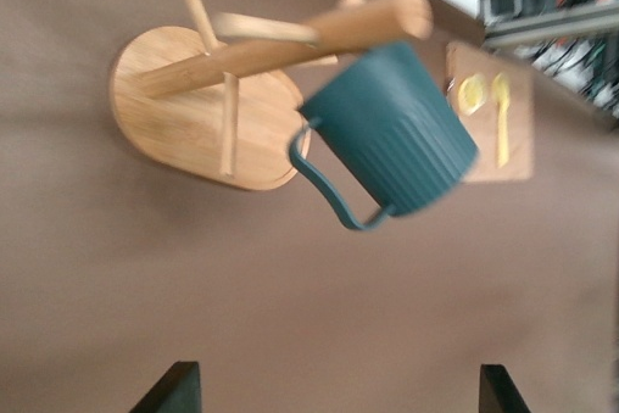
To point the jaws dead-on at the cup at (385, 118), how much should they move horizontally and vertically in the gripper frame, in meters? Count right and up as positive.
[0.017, 0.094]

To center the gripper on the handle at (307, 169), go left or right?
left

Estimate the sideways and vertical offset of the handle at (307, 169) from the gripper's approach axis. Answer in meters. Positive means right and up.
[-0.028, 0.066]

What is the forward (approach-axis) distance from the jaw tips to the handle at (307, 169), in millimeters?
126

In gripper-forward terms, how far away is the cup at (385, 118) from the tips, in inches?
3.5

